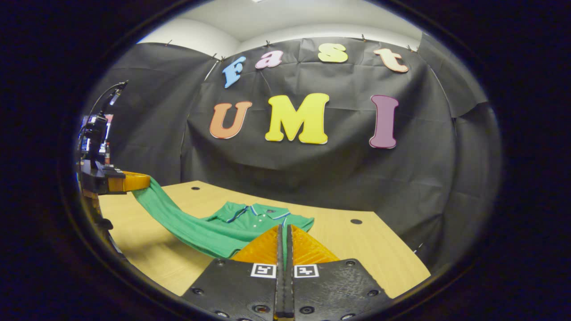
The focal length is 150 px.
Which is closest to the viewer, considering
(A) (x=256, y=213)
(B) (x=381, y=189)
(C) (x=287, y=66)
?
(A) (x=256, y=213)

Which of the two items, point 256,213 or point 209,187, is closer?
point 256,213

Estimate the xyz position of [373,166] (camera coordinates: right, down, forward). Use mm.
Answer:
(420, 11, 599)

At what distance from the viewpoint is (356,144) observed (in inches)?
24.28

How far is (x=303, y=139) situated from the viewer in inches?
28.18

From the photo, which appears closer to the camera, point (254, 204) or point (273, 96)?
point (254, 204)

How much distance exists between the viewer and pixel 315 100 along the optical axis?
0.687 m

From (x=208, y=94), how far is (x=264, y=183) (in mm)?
976

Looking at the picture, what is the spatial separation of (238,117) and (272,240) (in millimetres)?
904

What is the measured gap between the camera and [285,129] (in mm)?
752

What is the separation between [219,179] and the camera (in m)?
0.885

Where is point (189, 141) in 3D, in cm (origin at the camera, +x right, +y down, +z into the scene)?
(-76.8, -20.5, 92.0)

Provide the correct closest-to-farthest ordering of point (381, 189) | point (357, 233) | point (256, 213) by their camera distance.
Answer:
1. point (357, 233)
2. point (256, 213)
3. point (381, 189)

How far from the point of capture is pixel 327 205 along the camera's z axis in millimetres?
702

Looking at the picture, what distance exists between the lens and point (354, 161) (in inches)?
25.03

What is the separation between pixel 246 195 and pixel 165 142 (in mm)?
780

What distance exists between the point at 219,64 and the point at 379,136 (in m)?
1.571

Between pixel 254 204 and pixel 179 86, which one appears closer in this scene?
pixel 254 204

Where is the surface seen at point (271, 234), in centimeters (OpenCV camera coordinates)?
(-1.4, 7.4, 11.7)

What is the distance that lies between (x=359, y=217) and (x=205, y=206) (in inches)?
27.04

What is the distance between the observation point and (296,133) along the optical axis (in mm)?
732

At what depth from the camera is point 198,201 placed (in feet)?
1.820

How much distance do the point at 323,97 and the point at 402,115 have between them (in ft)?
1.455
